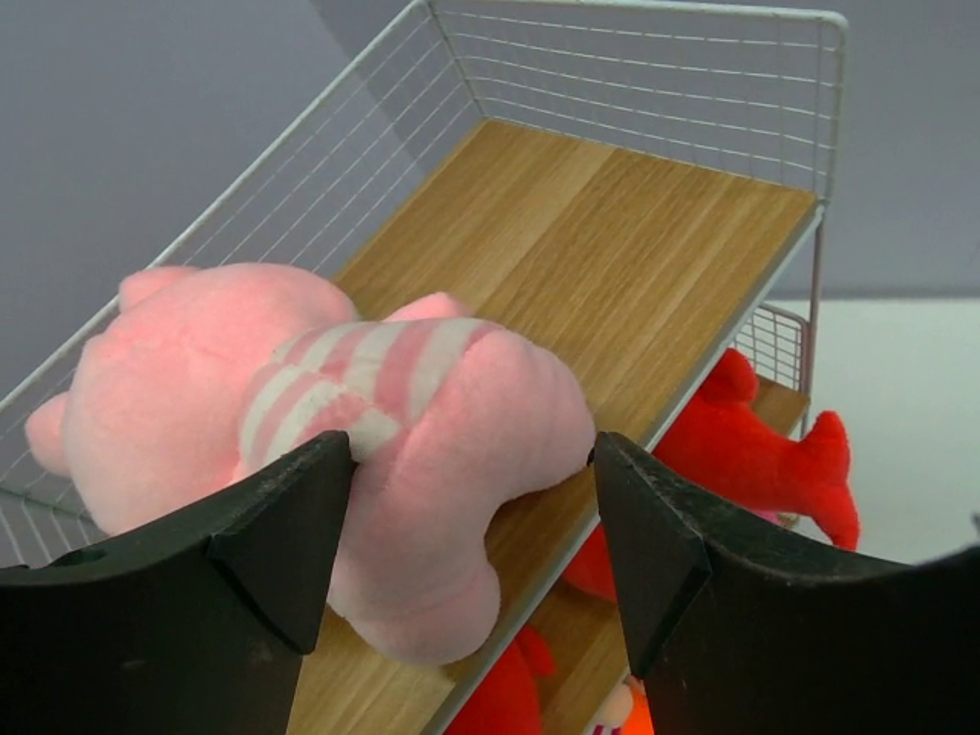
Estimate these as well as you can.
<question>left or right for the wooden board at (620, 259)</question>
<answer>right</answer>
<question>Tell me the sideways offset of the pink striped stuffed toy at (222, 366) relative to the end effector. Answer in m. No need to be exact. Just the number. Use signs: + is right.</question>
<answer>-0.08</answer>
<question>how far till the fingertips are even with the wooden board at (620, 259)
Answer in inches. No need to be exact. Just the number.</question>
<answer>4</answer>
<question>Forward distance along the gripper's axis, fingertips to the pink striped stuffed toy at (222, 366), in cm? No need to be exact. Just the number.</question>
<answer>4</answer>
